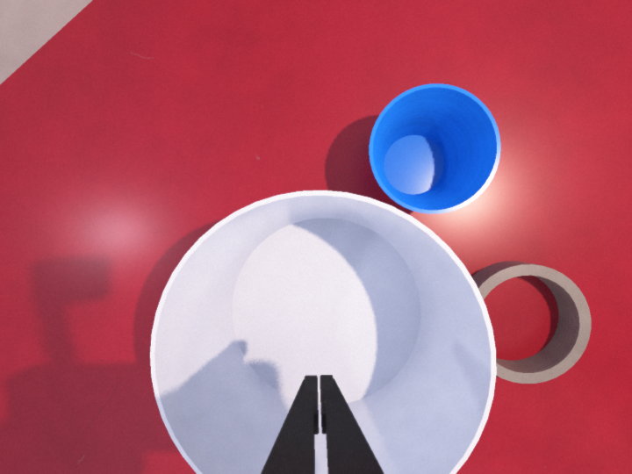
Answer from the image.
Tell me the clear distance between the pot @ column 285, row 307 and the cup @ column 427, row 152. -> Roughly 0.011m
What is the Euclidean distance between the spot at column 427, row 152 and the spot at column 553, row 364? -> Roughly 0.192m
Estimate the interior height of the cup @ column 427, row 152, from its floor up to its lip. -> Roughly 0.059m
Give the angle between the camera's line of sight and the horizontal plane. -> Roughly 86 deg
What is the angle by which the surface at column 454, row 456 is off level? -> Roughly 89 deg
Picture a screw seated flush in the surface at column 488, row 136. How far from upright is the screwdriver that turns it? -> Roughly 77 deg
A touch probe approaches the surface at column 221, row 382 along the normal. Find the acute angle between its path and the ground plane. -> Roughly 7 deg
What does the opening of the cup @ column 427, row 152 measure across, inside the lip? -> Roughly 0.079m
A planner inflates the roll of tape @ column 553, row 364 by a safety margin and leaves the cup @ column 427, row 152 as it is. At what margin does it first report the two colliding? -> Roughly 0.070m
